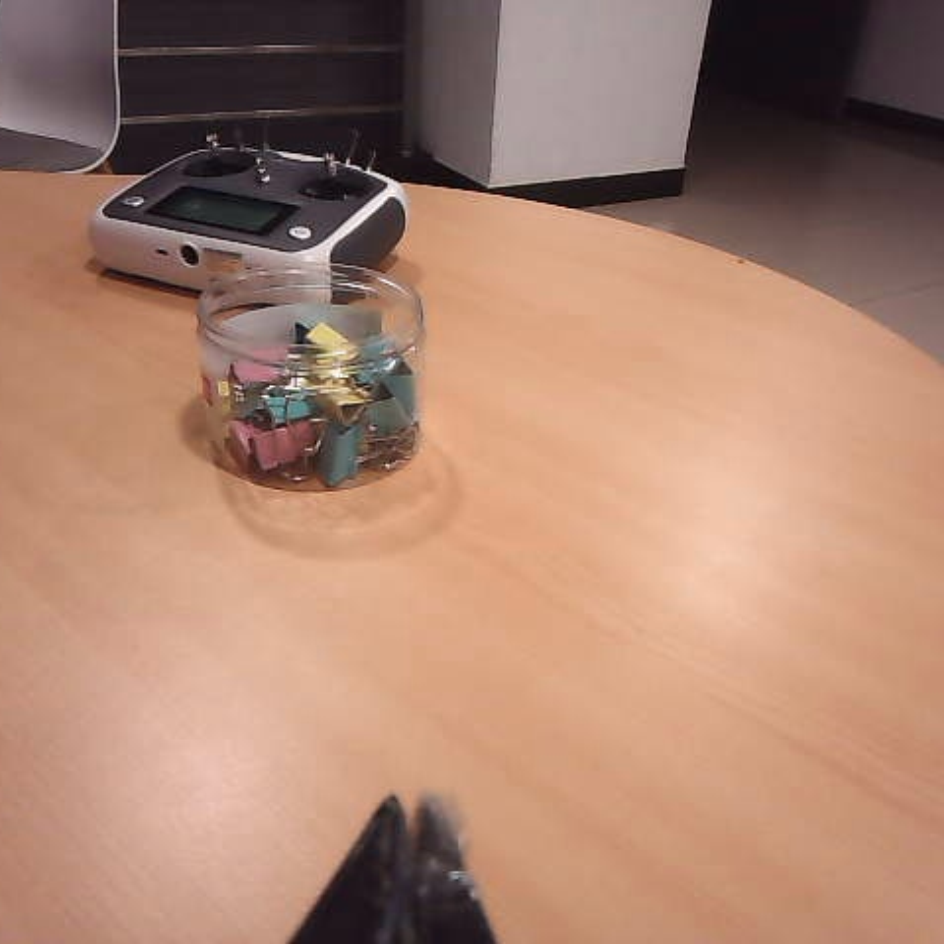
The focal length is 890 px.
For alignment with the jar at (309,349), is a left correction of the hand required? Answer: Yes
How far should the end effector advance along its axis to be level with the jar at (309,349) (centimetres)? Number only. Answer: 27.3
